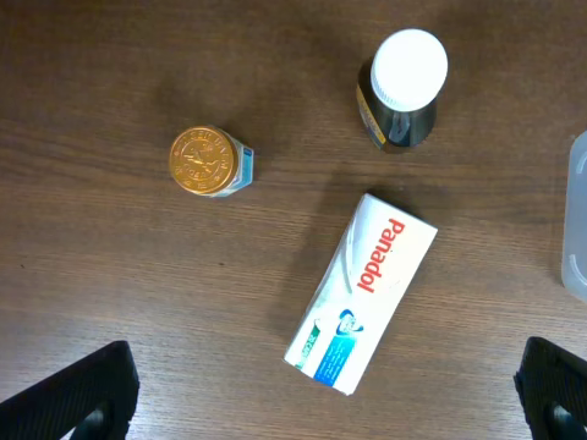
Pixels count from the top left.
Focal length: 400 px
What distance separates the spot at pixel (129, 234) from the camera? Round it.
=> 0.30 meters or so.
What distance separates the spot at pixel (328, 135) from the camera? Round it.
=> 0.27 meters or so.
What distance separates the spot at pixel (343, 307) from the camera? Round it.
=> 0.25 meters or so.
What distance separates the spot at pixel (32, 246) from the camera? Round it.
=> 0.31 meters or so.
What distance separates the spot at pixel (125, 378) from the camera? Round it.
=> 0.09 meters or so.
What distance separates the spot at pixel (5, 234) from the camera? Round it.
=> 0.31 meters or so.
